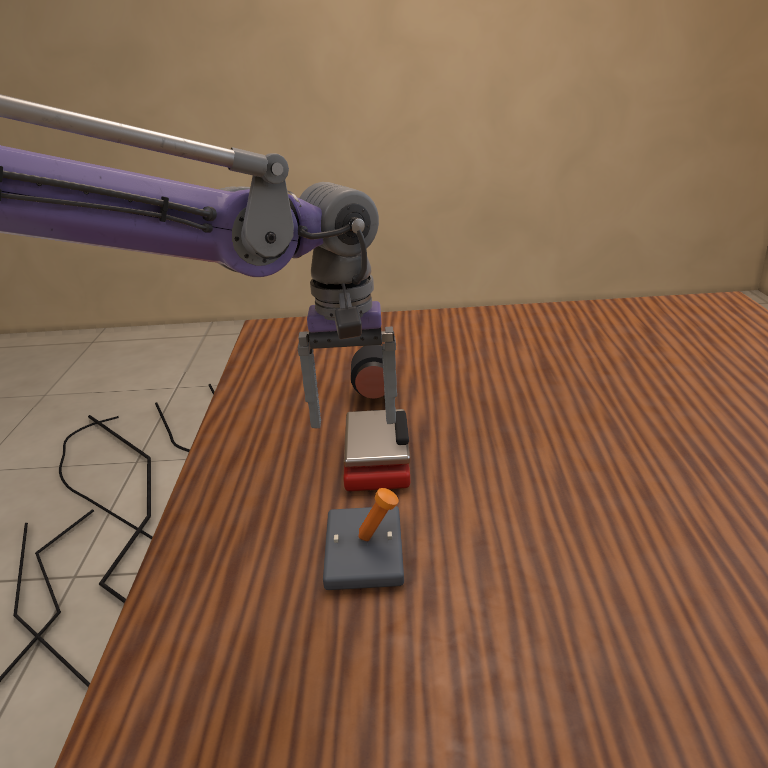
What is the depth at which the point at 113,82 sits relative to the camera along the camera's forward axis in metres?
3.17

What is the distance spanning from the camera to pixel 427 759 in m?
0.63

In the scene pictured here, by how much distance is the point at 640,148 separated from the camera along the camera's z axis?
3372 millimetres

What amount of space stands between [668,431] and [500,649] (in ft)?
1.81

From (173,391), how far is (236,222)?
8.279ft

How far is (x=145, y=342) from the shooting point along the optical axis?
3.52 meters

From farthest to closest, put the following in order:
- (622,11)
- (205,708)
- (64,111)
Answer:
(622,11) > (205,708) > (64,111)

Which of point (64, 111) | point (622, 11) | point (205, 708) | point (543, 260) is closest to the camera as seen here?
point (64, 111)

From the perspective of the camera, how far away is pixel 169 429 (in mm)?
2677

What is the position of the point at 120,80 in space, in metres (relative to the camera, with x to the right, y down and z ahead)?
(-1.248, -1.438, 3.171)

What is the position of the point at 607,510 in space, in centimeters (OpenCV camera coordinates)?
(31.3, 17.7, 93.7)

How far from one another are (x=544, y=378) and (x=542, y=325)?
10.60 inches

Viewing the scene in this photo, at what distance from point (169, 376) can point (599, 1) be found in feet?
8.64

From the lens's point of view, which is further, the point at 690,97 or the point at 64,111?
the point at 690,97

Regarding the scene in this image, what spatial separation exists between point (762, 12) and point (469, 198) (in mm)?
1563

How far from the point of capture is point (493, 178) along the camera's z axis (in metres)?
3.42

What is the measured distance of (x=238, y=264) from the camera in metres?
0.63

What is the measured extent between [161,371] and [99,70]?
144.3cm

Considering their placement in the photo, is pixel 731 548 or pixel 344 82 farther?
pixel 344 82

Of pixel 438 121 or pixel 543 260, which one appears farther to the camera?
pixel 543 260

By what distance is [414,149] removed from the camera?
10.981 feet

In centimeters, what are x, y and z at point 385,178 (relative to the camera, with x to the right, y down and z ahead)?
(0.8, -104.6, 340.8)

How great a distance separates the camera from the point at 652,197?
11.437 ft
